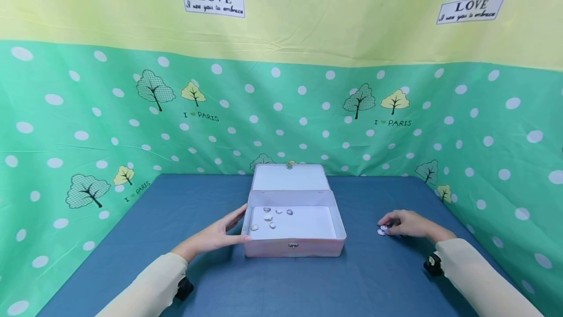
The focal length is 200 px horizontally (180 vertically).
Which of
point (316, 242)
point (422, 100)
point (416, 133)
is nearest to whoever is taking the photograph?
point (316, 242)

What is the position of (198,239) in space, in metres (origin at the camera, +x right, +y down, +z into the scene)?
(-0.177, 0.183, 0.418)

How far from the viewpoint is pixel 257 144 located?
0.702 m

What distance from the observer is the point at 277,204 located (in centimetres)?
63.8

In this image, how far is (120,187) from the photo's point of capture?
644 millimetres

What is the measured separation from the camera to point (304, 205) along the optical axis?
64.2 centimetres

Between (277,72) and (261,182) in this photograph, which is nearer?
(277,72)

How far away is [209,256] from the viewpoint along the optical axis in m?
0.505

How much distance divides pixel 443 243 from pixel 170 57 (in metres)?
0.805

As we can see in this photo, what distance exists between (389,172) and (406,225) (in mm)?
320

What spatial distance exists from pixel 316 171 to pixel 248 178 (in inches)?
10.28

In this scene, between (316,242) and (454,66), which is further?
(454,66)

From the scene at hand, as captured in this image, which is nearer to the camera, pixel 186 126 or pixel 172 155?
pixel 186 126

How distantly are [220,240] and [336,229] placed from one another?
31.4 cm

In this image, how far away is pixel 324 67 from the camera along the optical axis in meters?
0.569

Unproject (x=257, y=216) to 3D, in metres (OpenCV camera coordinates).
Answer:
(-0.082, 0.188, 0.605)

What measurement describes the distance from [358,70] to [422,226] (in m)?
0.476

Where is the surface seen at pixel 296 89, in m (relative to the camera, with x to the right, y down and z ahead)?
(0.036, -0.223, 0.601)

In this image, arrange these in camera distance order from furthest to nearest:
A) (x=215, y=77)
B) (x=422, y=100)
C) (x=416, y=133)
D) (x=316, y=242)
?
(x=416, y=133) > (x=422, y=100) > (x=215, y=77) > (x=316, y=242)

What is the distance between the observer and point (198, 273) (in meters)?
0.470

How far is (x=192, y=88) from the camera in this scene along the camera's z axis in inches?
23.24

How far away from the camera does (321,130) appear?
26.96 inches

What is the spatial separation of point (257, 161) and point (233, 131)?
0.153m
